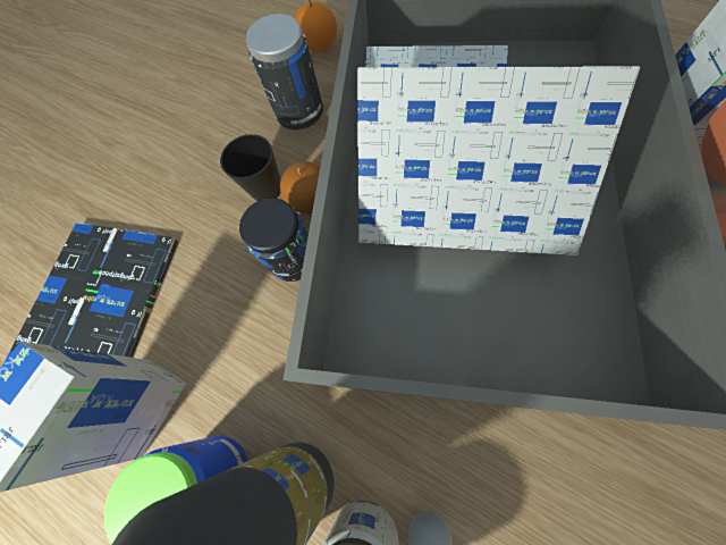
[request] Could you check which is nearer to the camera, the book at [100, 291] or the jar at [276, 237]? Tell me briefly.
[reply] Pretty sure it's the jar.
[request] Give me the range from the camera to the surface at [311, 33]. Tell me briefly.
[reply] 57.7 cm from the camera.
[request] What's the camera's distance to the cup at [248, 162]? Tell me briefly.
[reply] 51.2 cm or so.
